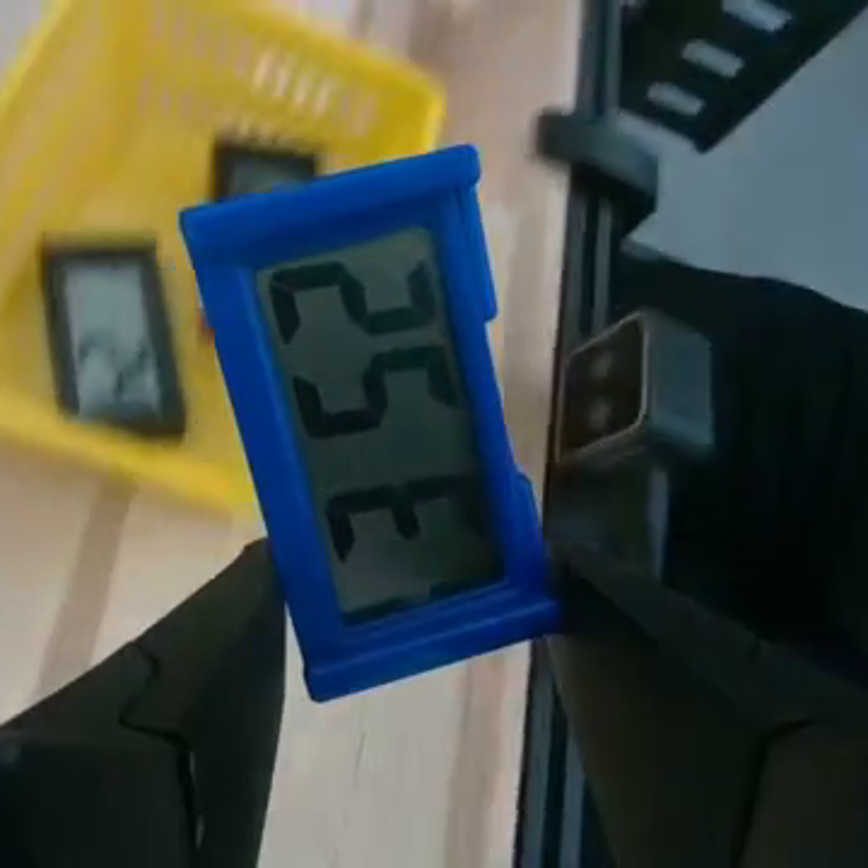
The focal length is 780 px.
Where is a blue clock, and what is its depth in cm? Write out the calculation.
Pixel: (386, 423)
Edge pixels: (325, 176), (454, 661)
Apparent span = √((454 - 325)² + (661 - 176)²) = 502 px
Real span ≈ 5.9 cm
Depth = focal length × real span / apparent span = 780 × 5.9 / 502 = 9.2 cm
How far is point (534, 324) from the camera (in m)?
0.307
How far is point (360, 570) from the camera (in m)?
0.094
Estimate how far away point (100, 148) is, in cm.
26.1
